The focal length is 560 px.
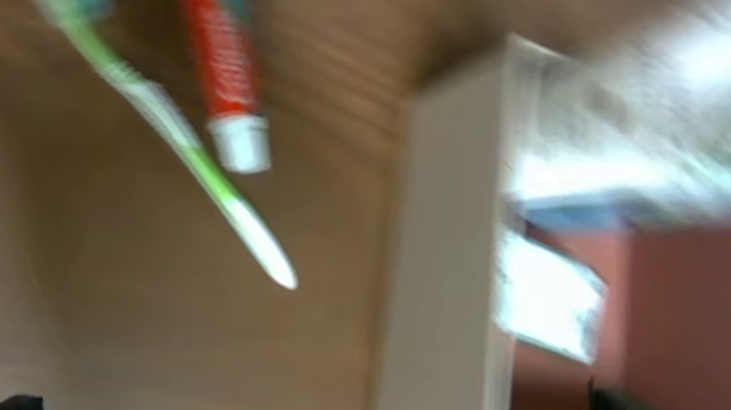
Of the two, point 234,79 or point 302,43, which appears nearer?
point 234,79

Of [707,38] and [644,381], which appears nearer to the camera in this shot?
[707,38]

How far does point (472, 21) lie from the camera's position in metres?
0.37

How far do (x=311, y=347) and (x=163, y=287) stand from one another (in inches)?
3.20

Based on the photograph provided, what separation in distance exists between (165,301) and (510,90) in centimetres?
18.0

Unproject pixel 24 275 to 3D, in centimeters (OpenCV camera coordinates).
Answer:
(-14.5, 3.0, 22.0)

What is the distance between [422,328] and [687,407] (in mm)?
186

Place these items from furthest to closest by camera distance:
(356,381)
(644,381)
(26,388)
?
(644,381) → (356,381) → (26,388)

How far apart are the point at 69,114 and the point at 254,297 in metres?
0.12

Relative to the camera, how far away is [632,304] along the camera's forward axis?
0.39 metres

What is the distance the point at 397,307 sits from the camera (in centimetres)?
28.7

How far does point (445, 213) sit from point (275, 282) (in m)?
0.09

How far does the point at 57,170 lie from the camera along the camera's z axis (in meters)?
0.23

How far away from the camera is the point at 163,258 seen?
0.25 meters

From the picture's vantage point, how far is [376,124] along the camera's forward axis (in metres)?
0.32

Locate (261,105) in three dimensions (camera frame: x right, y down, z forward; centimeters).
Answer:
(-5.5, -5.2, 28.8)

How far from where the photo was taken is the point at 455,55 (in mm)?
359

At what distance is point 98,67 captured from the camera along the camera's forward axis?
0.25 m

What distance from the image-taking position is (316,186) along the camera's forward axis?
11.69 inches

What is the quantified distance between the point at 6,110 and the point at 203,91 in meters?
0.09

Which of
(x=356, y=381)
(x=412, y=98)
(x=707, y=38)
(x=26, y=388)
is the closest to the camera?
(x=707, y=38)

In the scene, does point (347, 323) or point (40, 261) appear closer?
point (40, 261)

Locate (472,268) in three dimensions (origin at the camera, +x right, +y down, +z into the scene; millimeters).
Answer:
(44, 27, 241)
